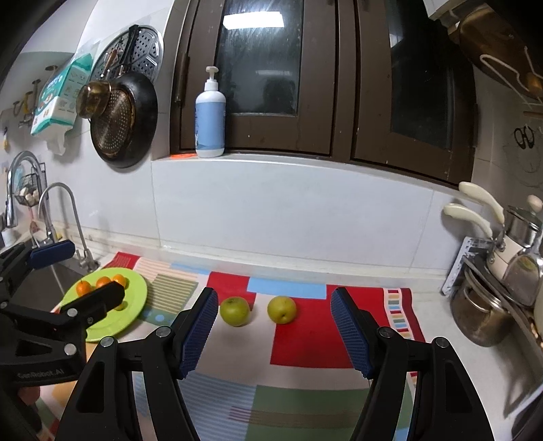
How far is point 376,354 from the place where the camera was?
6.5 centimetres

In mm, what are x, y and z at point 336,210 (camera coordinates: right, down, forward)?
(115, -43, 374)

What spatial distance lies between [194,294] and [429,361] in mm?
398

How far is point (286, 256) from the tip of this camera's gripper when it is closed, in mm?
298

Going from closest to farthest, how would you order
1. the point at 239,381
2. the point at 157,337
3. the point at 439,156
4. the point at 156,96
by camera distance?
1. the point at 157,337
2. the point at 239,381
3. the point at 156,96
4. the point at 439,156

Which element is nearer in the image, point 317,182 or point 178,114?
point 317,182

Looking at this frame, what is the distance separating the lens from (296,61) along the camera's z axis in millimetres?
327

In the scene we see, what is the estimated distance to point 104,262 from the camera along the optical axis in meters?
0.431

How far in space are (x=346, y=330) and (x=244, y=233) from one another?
342 millimetres

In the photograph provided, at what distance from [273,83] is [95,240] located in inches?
25.93

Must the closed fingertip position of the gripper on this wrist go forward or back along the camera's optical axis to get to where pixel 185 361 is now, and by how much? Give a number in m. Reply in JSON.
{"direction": "back", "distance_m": 0.064}

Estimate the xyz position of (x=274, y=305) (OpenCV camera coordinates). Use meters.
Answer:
(0.000, 0.117, 0.326)

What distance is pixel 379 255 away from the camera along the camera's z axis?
40.0cm

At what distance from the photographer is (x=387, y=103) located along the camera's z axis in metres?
0.327

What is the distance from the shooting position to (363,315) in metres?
0.088

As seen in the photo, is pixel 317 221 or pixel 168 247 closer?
pixel 317 221

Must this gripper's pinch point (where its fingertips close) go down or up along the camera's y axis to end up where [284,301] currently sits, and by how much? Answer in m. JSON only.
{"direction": "down", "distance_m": 0.073}

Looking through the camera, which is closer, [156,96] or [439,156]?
[156,96]

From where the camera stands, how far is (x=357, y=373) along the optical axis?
0.240 metres

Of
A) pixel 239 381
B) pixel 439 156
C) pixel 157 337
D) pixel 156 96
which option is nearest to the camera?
pixel 157 337

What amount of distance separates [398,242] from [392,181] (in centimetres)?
13.0

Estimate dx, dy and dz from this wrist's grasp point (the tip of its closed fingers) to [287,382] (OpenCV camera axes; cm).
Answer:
(1.6, 16.7, 10.4)

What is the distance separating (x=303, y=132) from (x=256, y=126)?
97 millimetres

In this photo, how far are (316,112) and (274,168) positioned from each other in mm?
154

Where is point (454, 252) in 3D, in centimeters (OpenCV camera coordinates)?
(44.3, 4.6, 37.2)

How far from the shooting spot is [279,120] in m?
0.380

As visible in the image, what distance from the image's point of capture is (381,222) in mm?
371
